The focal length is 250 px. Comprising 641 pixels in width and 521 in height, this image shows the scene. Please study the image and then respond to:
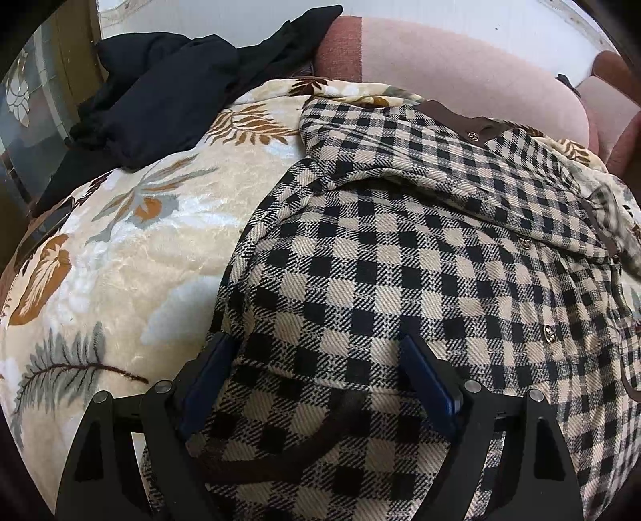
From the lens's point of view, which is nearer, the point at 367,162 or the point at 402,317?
the point at 402,317

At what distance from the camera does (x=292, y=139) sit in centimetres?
25.8

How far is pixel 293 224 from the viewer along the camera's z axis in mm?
163

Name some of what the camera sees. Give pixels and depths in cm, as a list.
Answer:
- cream leaf-print blanket (120, 260): 13.5 cm
- black garment (160, 92): 22.3 cm

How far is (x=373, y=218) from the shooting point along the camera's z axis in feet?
0.541

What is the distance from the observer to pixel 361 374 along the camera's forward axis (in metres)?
0.106

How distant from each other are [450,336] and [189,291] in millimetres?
152

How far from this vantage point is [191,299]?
13.5cm

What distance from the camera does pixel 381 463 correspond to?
80 mm

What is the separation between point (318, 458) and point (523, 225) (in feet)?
0.715

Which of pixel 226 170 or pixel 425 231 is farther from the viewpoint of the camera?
pixel 226 170

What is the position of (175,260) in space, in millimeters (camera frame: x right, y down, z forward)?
(-97, -6, 147)

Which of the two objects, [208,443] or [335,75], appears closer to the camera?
[208,443]

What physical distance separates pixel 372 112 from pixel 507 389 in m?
0.287

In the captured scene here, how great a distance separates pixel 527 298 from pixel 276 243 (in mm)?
173

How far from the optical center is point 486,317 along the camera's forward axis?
116 millimetres

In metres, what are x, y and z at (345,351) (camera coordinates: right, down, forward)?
(0.012, 0.039, 0.112)

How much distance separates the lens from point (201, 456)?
0.082 m
